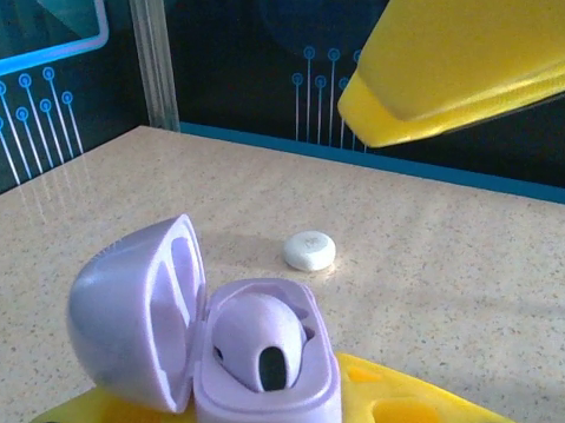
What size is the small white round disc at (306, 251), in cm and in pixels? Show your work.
Physical span ≈ 4.9 cm
Endpoints: (283, 251), (335, 251)
Span in the image = 335 − 283 = 52 px
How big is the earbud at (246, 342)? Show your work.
Physical span ≈ 1.3 cm
Endpoints: (212, 342), (304, 342)
Span in the image = 304 − 212 = 92 px
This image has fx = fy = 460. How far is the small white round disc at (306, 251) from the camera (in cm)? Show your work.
Distance from the camera = focal length × physical span ÷ span in the image = 460 × 4.9 ÷ 52 = 43.3 cm
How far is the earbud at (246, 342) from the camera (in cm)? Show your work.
Distance from the camera = focal length × physical span ÷ span in the image = 460 × 1.3 ÷ 92 = 6.5 cm
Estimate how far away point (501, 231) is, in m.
0.473
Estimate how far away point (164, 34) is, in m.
0.741
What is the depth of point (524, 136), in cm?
55.8
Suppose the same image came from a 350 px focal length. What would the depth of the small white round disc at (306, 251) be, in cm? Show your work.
Distance from the camera = focal length × physical span ÷ span in the image = 350 × 4.9 ÷ 52 = 33.0 cm
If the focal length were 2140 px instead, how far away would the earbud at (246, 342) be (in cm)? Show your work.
Distance from the camera = focal length × physical span ÷ span in the image = 2140 × 1.3 ÷ 92 = 30.2 cm
